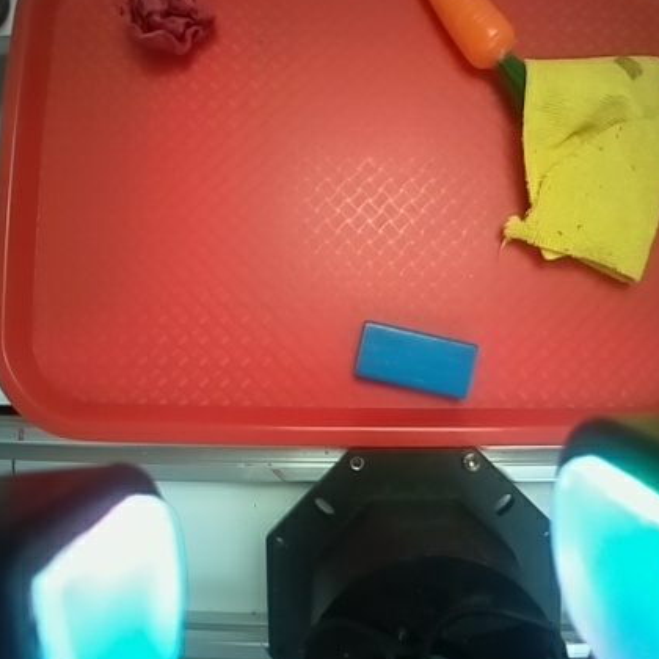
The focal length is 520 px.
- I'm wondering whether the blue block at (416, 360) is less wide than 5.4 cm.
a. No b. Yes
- b
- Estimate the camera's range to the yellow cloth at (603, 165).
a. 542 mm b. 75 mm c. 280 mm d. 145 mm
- c
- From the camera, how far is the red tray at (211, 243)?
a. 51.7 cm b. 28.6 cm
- b
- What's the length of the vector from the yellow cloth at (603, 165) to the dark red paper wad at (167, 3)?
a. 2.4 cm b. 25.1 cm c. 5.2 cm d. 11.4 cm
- b
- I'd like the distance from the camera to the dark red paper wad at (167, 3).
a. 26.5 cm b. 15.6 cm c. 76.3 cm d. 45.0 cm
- a
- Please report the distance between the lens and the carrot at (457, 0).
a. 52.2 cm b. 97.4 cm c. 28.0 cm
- c
